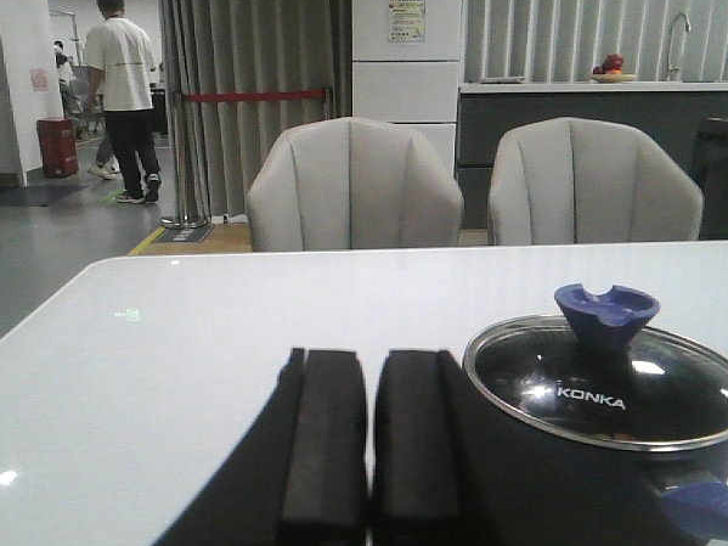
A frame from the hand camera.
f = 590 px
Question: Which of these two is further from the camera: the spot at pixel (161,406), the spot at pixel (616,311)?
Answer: The spot at pixel (161,406).

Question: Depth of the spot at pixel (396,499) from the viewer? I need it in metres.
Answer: 0.078m.

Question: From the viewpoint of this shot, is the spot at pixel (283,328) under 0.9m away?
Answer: Yes.

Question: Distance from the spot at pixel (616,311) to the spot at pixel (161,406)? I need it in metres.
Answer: 0.372m.

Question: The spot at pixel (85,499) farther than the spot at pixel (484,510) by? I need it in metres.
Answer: 0.339m.

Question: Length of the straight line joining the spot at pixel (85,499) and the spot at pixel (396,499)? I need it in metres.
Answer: 0.401m.

